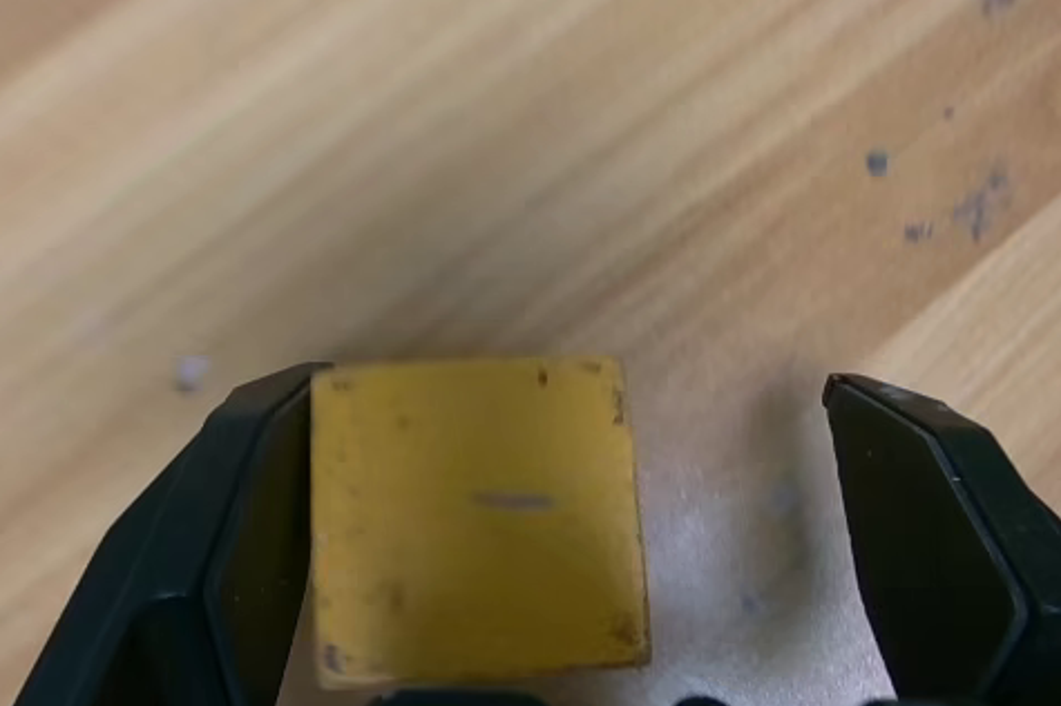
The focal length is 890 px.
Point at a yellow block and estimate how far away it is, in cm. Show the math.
Position in the image: (476, 519)
Edge pixels: (312, 529), (638, 511)
Span in pixels = √((638 - 312)² + (529 - 511)²) = 326 px
Real span ≈ 3.6 cm
Distance = focal length × real span / span in pixels = 890 × 3.6 / 326 = 9.8 cm
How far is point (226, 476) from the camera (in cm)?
8.7
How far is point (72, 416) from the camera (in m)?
0.144
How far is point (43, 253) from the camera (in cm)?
15.1
